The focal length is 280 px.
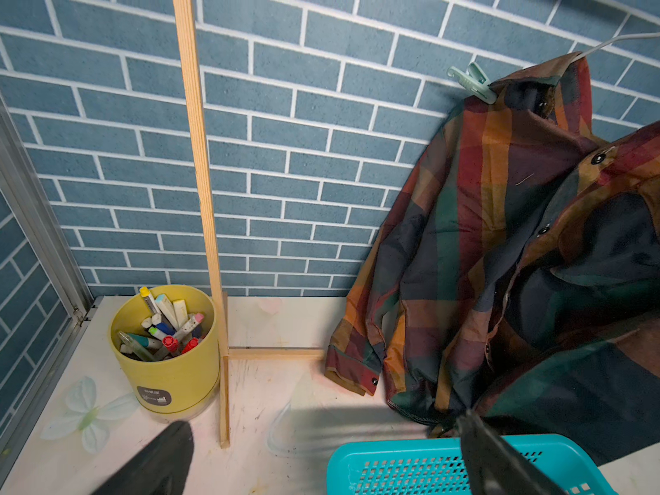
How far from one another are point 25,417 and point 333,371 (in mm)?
433

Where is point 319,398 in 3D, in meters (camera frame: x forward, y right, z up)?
(0.440, -0.018, -0.232)

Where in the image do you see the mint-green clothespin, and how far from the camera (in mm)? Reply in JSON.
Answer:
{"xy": [470, 83], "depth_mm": 383}

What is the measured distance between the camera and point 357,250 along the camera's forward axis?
59.3 centimetres

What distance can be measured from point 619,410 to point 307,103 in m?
0.516

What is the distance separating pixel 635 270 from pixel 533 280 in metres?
0.087

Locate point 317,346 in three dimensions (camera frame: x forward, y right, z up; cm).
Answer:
(51.8, -2.5, -17.8)

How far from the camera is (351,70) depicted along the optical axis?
1.346 feet

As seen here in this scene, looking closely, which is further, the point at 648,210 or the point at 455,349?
the point at 455,349

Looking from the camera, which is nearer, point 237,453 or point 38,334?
point 237,453

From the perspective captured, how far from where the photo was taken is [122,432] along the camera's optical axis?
14.13 inches

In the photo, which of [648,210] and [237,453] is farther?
[237,453]

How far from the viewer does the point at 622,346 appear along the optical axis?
0.281 meters

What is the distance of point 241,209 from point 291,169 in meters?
0.113

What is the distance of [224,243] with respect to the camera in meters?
0.523

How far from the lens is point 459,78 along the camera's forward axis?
1.281 feet

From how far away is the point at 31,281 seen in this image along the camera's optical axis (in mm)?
413

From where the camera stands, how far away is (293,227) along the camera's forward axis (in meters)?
0.532
